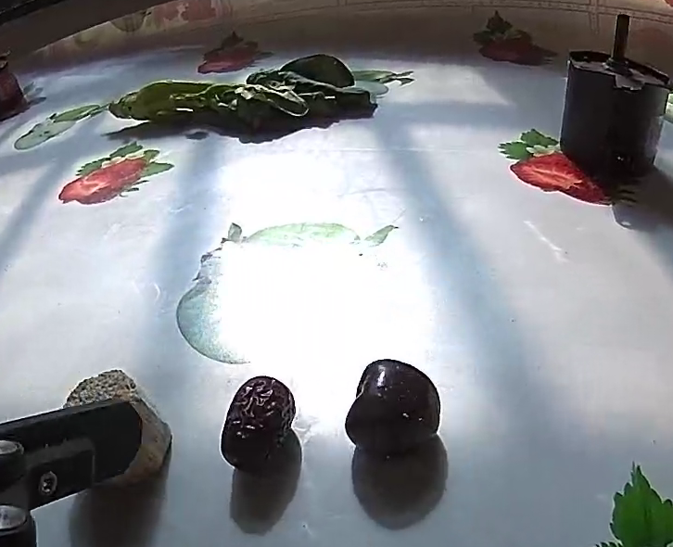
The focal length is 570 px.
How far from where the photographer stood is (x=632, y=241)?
0.759ft

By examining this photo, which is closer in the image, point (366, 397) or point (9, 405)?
point (366, 397)

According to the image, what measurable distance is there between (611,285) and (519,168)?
104 mm

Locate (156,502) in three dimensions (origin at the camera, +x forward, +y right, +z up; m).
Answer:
(0.143, -0.051, -0.061)

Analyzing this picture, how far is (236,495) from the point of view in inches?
5.64

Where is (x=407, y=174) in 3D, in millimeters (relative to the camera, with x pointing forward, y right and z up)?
(288, 35, 51)

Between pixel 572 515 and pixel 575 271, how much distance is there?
0.113m

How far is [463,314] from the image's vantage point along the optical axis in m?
0.196

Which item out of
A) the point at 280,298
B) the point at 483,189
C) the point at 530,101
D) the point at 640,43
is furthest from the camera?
the point at 640,43

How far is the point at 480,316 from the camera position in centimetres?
19.5

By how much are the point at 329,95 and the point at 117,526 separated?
0.300m

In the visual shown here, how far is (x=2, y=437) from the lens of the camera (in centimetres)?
9.2

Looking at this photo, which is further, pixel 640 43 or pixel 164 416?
pixel 640 43

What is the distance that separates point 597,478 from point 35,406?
184 mm

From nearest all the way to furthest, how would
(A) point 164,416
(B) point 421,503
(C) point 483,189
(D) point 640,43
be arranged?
(B) point 421,503 < (A) point 164,416 < (C) point 483,189 < (D) point 640,43

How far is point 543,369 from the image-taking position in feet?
0.564

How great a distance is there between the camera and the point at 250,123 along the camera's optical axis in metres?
0.365

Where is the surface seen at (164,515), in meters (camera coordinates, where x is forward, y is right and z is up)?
(0.139, -0.048, -0.064)

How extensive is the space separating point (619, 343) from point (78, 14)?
136.1 centimetres

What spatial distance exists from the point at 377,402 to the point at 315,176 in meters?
0.174

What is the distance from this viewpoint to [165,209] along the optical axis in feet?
0.926

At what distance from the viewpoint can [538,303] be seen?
19.9 cm

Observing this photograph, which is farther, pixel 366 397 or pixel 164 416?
pixel 164 416
